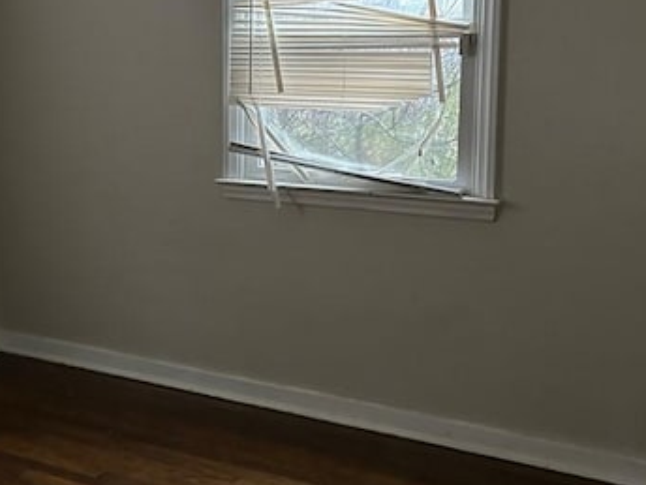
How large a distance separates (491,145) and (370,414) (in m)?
1.08

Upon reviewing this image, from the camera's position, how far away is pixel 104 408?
3345 mm

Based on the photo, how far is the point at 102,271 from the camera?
3.67 meters

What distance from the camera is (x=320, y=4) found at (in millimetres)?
3075

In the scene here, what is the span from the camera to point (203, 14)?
3.26 m

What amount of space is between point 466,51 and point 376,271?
830 millimetres

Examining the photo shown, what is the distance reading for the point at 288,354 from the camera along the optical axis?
3.37m

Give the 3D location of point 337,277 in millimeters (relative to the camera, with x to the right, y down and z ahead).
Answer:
(48, 126, 3232)

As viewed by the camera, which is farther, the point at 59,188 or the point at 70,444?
the point at 59,188

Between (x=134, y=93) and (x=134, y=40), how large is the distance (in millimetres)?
211

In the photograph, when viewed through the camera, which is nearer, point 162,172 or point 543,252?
point 543,252

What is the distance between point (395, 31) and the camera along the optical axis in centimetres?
298

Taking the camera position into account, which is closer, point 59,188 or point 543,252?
point 543,252

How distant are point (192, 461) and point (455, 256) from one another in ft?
3.69

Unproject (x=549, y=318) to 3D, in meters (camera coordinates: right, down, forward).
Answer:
(0.73, 0.24, 2.95)

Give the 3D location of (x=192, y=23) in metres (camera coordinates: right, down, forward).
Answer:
(-0.50, -0.85, 3.29)

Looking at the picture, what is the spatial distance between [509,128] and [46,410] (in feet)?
6.57

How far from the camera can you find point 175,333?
357 cm

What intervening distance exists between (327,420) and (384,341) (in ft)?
1.27

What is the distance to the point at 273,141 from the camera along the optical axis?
3.27m

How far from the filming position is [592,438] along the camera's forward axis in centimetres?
295
